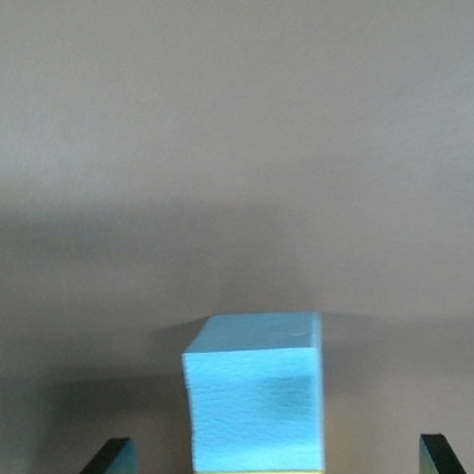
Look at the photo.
With the gripper opened to 15 centimetres, will the blue block @ (252, 366) fit between the fingers?

Yes.

